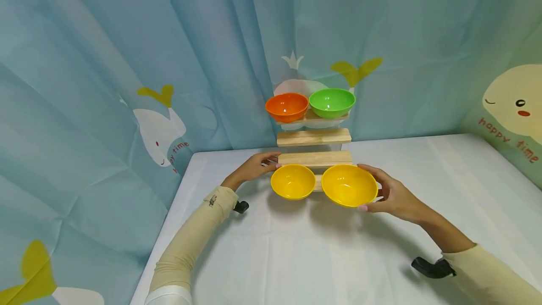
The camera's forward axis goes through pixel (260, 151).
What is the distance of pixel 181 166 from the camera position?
0.819 meters

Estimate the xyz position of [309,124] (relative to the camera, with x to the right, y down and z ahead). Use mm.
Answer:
(167, -103, 686)

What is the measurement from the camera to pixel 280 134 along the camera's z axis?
23.42 inches

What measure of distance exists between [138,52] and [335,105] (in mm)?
522

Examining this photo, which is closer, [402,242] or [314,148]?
[402,242]

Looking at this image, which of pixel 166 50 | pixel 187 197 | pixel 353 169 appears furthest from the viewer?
pixel 187 197

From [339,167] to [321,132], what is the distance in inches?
5.98

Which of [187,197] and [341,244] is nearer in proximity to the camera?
[341,244]

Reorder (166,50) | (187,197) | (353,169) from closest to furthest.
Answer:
(353,169)
(166,50)
(187,197)

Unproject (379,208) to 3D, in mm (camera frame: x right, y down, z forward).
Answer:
(224, 117, 379)

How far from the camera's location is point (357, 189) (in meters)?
0.445

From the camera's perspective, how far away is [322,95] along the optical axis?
52.4cm

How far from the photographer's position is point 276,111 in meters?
0.558

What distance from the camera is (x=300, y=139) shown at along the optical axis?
0.566 m

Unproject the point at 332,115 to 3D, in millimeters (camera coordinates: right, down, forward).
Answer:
(187, -105, 522)

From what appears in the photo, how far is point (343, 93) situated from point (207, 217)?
0.465 m

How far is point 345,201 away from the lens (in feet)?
1.477

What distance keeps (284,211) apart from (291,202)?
3.7 centimetres

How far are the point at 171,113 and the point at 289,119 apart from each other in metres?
0.410

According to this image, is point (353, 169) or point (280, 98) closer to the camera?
point (353, 169)

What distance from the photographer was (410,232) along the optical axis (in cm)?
47.1

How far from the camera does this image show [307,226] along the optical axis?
0.531 meters

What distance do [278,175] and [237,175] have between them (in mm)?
112
